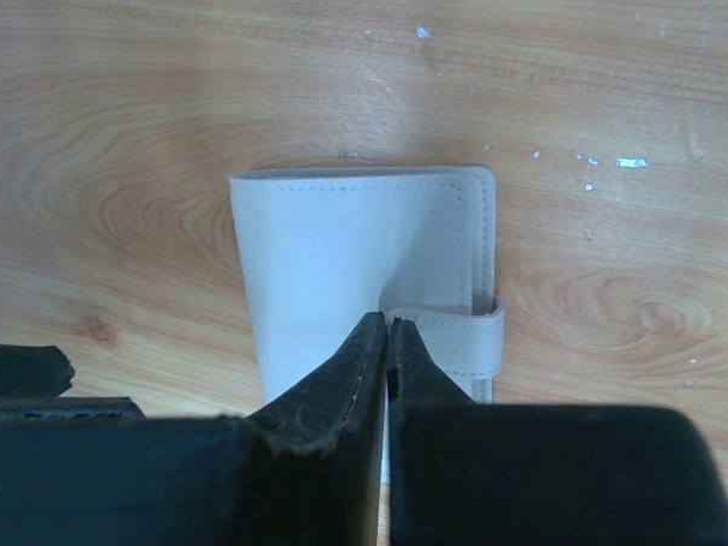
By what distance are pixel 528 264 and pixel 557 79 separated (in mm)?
55

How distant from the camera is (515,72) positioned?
13.9 centimetres

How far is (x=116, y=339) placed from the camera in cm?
20.7

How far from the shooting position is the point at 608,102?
0.447 ft

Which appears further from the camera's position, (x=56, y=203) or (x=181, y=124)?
(x=56, y=203)

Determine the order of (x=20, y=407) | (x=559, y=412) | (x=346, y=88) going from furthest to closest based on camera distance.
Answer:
(x=346, y=88) → (x=20, y=407) → (x=559, y=412)

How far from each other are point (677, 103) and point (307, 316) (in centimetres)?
12.4

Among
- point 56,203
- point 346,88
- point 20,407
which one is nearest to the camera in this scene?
point 20,407

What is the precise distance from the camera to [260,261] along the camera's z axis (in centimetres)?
16.5

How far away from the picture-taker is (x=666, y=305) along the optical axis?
0.498 ft

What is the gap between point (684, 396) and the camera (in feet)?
0.526

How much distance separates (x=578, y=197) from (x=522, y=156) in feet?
0.068

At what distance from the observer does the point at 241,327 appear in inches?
7.52

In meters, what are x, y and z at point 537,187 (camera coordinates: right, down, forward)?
(0.052, -0.025, 0.149)

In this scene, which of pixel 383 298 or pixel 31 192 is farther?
pixel 31 192

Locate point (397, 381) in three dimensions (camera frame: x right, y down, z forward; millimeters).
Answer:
(6, 20, 95)

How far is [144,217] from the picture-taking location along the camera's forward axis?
0.605 ft

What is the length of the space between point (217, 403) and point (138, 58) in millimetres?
126

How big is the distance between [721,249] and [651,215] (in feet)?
0.076

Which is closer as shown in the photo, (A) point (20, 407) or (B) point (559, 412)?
(B) point (559, 412)

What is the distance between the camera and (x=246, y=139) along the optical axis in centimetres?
16.6

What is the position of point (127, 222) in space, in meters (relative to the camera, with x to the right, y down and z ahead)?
(-0.082, -0.018, 0.187)

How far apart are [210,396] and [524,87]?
0.159m
